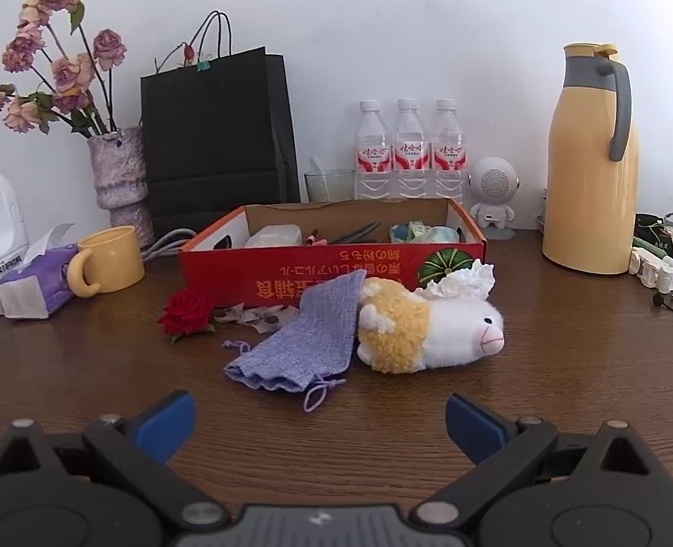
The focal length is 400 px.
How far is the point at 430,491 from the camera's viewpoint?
0.200m

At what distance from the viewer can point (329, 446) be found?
24.1 cm

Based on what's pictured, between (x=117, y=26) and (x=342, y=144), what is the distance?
57.2 centimetres

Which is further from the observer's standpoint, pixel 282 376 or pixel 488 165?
pixel 488 165

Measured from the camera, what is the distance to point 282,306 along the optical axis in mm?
426

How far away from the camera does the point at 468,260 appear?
1.265ft

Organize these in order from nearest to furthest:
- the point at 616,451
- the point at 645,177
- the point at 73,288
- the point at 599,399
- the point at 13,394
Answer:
the point at 616,451, the point at 599,399, the point at 13,394, the point at 73,288, the point at 645,177

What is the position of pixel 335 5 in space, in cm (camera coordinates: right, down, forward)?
(0.3, -47.6, 59.5)

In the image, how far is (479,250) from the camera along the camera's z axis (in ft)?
1.249

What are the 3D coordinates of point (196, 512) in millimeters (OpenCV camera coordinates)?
(-22, 37, 52)

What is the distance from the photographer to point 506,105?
61.2 centimetres

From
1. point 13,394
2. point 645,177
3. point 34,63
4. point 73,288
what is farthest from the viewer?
point 34,63

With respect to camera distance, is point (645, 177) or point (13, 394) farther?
point (645, 177)

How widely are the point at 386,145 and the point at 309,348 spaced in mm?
412

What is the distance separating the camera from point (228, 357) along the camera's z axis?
0.349 metres

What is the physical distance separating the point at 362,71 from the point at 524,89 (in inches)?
11.29

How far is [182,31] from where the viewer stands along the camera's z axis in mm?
645

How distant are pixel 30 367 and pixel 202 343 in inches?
8.23

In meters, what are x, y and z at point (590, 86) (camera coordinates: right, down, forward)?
(0.331, -0.249, 0.404)

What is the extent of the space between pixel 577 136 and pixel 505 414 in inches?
15.07

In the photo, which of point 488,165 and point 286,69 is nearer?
point 488,165

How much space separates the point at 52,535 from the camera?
0.125 feet

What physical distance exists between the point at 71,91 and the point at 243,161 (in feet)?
1.111
